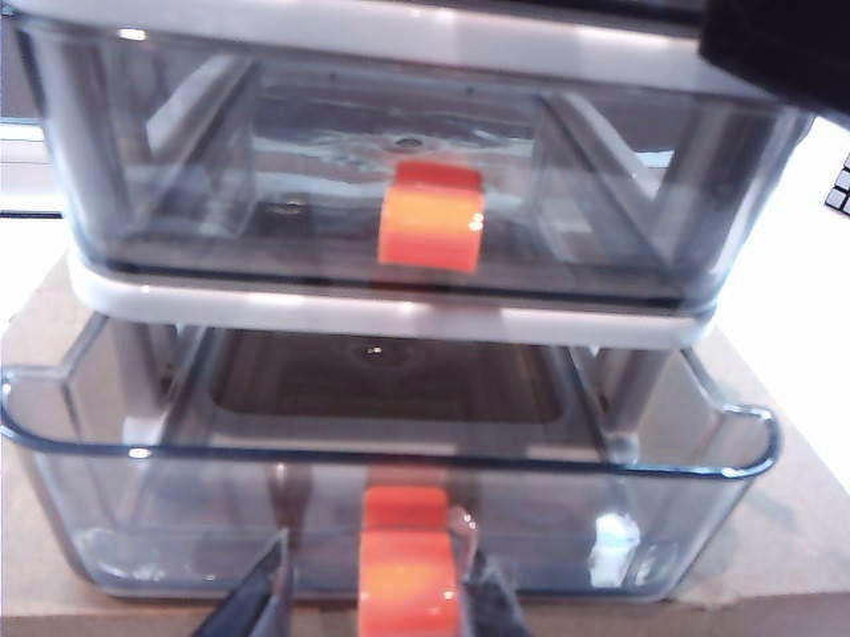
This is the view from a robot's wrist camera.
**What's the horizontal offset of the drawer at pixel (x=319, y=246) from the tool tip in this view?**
Left by 11 millimetres.

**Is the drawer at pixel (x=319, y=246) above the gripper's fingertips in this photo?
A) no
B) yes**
B

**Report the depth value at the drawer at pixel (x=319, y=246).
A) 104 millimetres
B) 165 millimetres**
A

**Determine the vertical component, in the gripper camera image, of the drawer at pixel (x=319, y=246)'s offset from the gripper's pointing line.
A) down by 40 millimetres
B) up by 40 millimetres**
B

